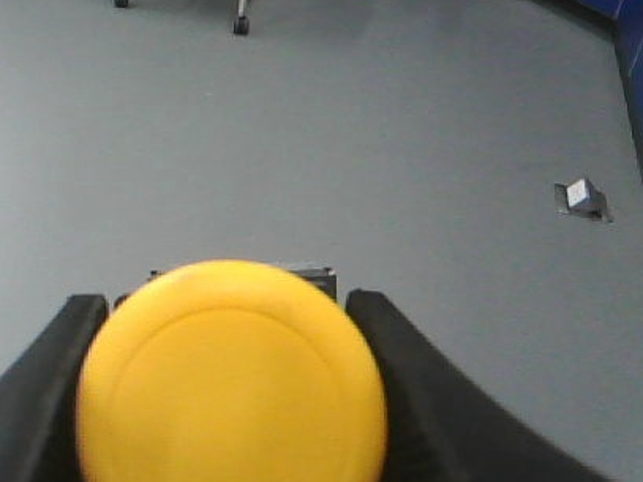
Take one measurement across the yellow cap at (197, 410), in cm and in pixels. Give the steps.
Physical size ≈ 3.6 cm
Opposite edges: (78, 410), (384, 410)
Size in pixels = 384 − 78 = 306 px
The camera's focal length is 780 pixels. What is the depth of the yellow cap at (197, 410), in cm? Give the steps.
Distance from the camera = focal length × physical size / size in pixels = 780 × 3.6 / 306 = 9.2 cm
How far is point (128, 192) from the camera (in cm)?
182.3
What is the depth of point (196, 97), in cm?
218.8
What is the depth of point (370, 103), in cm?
220.5
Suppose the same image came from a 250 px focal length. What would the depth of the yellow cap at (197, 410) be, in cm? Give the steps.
Distance from the camera = focal length × physical size / size in pixels = 250 × 3.6 / 306 = 2.9 cm
